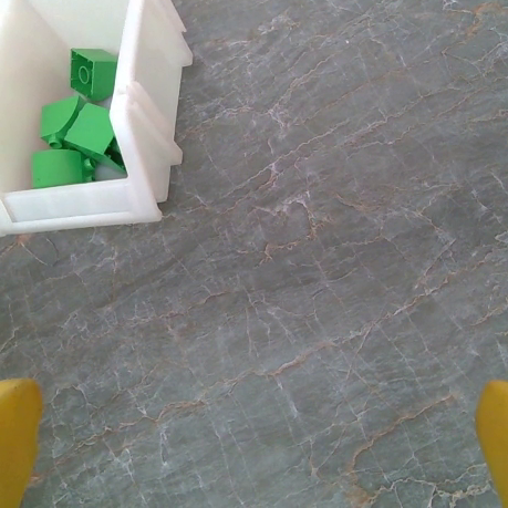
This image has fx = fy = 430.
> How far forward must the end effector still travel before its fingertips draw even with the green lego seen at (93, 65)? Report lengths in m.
0.288
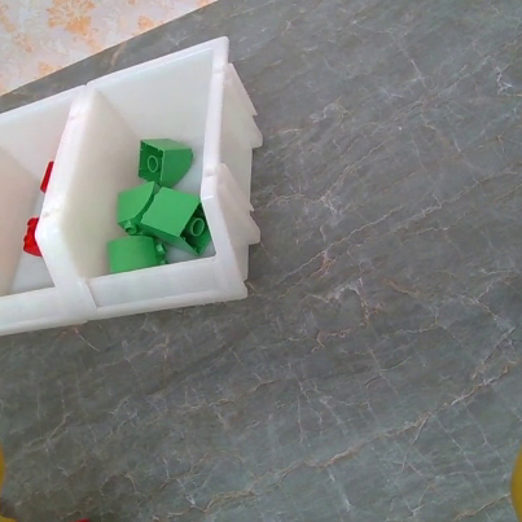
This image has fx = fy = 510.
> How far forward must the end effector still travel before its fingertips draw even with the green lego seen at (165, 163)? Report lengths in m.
0.327
